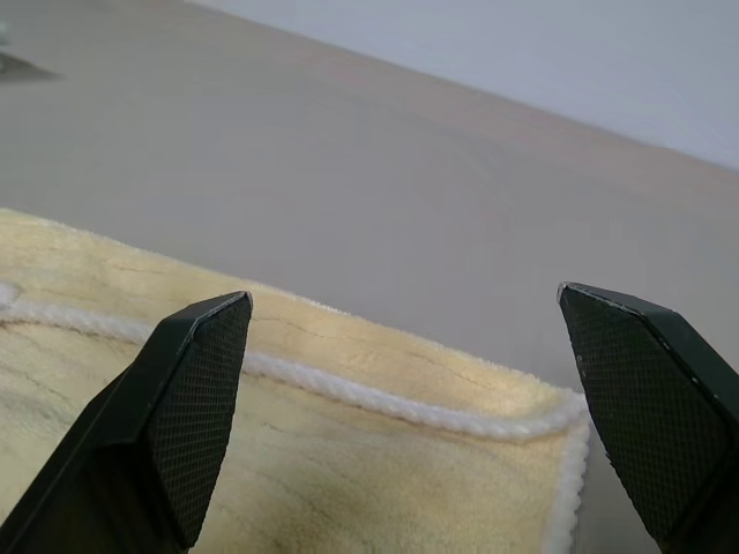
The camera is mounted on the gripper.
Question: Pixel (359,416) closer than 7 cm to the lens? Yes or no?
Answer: no

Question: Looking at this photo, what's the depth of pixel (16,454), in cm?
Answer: Depth: 13.3 cm.

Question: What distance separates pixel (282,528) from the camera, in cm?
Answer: Roughly 12.5 cm from the viewpoint.

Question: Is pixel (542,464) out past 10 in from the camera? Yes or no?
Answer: no

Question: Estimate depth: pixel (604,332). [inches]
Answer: It's about 3.4 in away.

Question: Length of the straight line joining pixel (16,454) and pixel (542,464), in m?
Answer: That's roughly 0.163 m.

